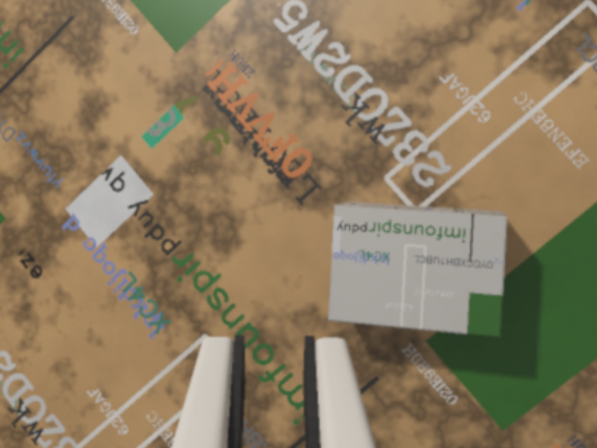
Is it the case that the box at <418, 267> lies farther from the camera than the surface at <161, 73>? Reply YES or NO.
NO.
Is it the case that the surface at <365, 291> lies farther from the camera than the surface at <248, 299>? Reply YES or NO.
NO.
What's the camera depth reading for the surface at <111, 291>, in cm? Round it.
47 centimetres.
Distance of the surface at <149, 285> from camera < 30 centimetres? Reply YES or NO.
NO.
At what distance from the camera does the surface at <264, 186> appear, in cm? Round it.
45 centimetres.
